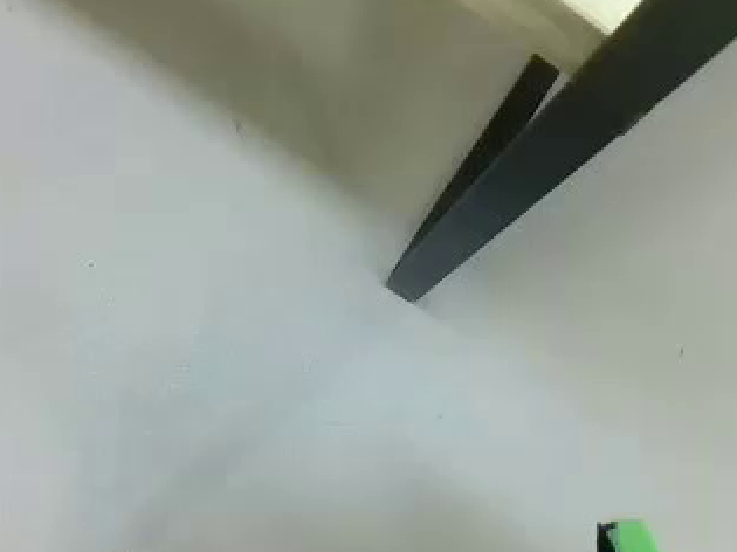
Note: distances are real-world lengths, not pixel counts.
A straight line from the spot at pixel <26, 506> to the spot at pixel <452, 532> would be 0.13 m long.
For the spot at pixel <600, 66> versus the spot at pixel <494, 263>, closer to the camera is the spot at pixel <600, 66>.
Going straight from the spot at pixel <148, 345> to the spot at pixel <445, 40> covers 0.14 m.
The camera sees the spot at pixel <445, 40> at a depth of 0.28 m.
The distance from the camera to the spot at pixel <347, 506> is 0.25 m.
